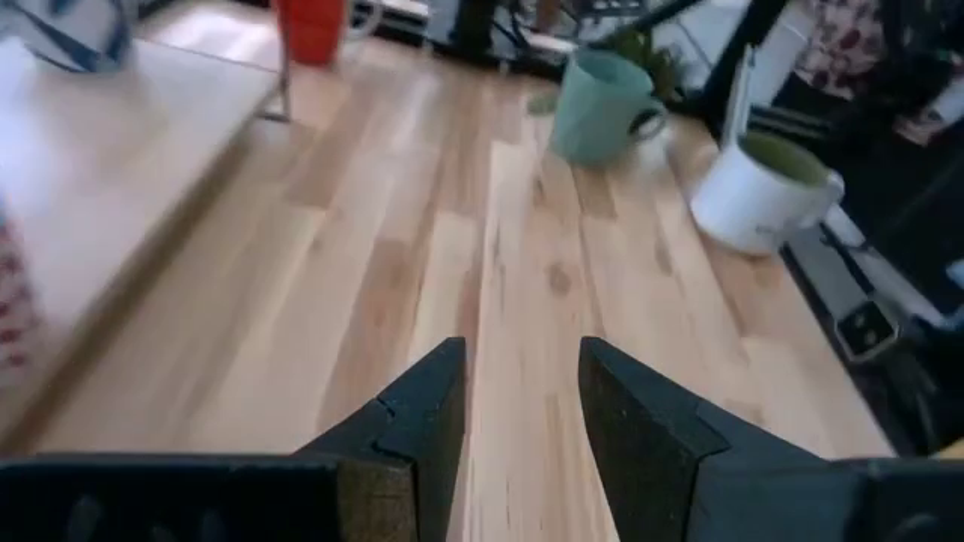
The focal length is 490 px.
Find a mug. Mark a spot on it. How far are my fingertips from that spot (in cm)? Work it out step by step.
Where the fingertips would meet: pixel (531, 360), depth ≈ 11.0 cm
Mug: pixel (768, 193), depth ≈ 43.7 cm
Ahead = object depth - fingertip depth = 43.7 - 11.0 = 32.7 cm
Right of the fingertips ≈ 24.5 cm
Down from the fingertips ≈ -9.3 cm
Distance = sqrt(ahead^2 + right^2 + down^2) = sqrt(32.7^2 + 24.5^2 + (-9.3)^2) = 41.9 cm
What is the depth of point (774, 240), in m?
0.468
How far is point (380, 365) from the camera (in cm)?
30.6
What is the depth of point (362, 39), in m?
0.644
